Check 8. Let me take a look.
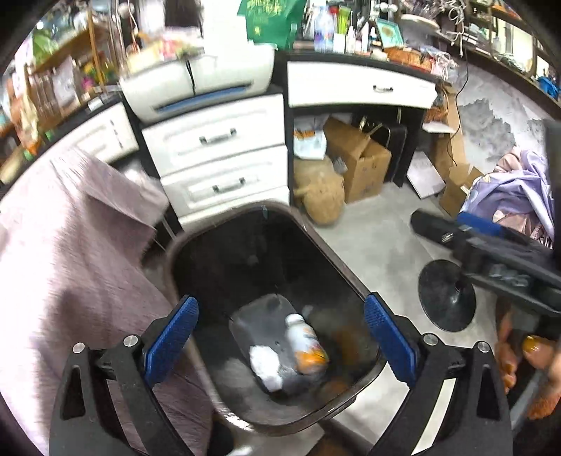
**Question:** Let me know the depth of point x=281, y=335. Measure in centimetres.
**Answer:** Around 47.2 cm.

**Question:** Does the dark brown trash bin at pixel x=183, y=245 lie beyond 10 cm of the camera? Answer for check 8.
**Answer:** yes

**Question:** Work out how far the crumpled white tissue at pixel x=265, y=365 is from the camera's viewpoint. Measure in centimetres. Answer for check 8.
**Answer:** The depth is 42.1 cm.

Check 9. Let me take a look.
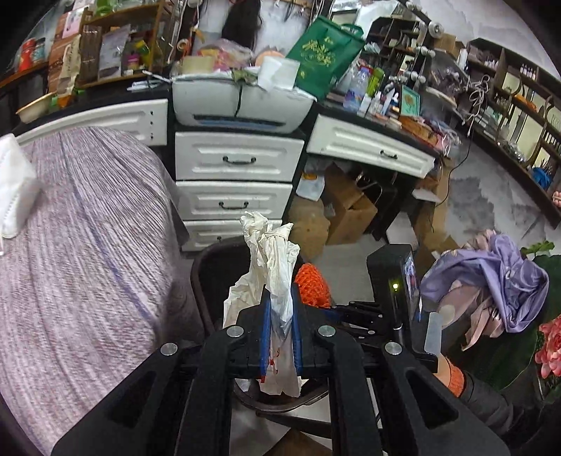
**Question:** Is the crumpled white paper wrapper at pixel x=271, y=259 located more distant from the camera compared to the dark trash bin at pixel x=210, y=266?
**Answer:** no

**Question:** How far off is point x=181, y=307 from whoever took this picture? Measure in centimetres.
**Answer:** 17.1 cm, roughly.

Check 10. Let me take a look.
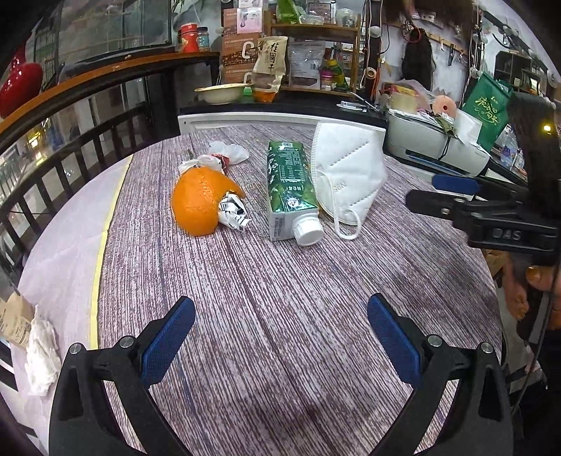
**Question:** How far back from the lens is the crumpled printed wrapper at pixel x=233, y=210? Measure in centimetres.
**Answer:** It's about 22.9 cm away.

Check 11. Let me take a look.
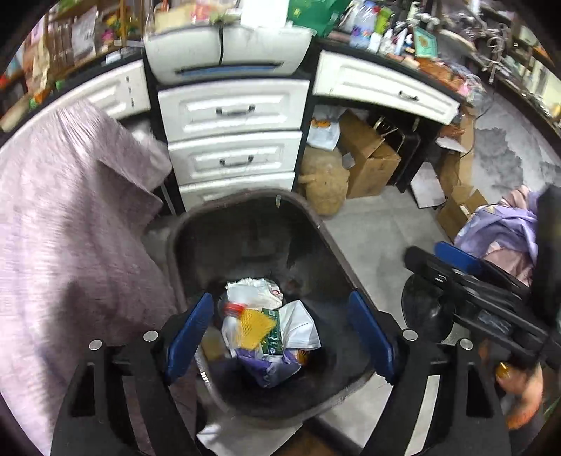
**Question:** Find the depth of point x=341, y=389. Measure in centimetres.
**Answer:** Somewhere near 18.4 cm.

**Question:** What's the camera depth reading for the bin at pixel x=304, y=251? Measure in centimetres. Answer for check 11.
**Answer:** 34.7 cm, roughly.

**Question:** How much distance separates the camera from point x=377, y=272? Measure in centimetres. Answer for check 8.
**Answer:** About 82.8 cm from the camera.

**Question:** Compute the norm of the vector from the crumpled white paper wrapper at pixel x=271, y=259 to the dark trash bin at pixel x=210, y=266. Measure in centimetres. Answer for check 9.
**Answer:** It comes to 29.9 cm.

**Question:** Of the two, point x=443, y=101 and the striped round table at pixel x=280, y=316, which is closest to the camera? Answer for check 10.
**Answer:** The striped round table at pixel x=280, y=316 is closer to the camera.

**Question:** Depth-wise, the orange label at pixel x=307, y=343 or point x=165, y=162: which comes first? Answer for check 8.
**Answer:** It looks like the orange label at pixel x=307, y=343 is nearer.

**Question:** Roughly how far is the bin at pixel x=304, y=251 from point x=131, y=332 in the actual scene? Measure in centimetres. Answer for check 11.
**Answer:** The distance is about 27.5 cm.

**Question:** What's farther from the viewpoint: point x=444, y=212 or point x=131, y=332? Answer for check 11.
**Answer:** point x=444, y=212

